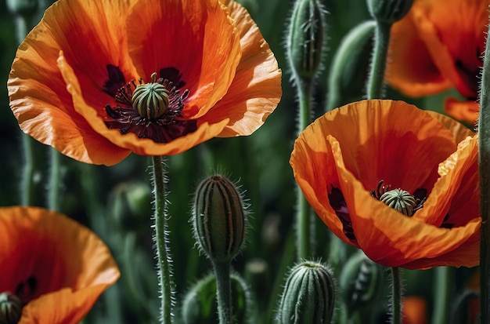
From the viewpoint of this photo, the poppy flower facing camera near (393, 183) is 49 centimetres away.
Measured across, the poppy flower facing camera near (393, 183) comes to 7 centimetres.
